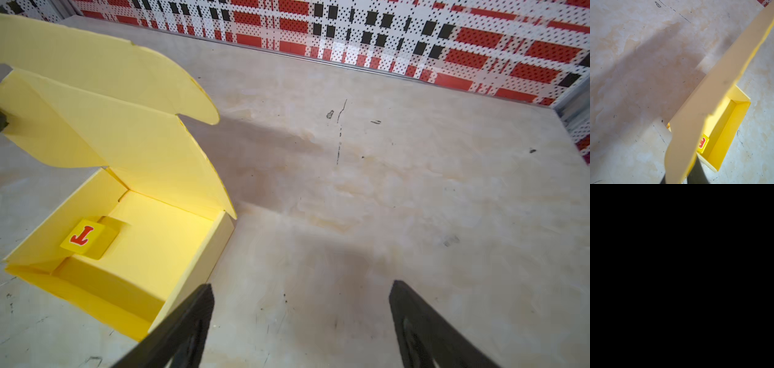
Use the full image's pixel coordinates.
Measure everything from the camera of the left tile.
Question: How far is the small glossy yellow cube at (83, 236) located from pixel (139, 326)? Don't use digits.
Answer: Eleven centimetres

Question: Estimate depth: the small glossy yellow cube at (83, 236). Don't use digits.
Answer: Twenty centimetres

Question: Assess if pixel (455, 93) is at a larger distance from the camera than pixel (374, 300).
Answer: Yes

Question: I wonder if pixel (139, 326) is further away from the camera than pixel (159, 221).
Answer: No

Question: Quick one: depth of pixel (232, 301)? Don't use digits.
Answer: Nineteen centimetres

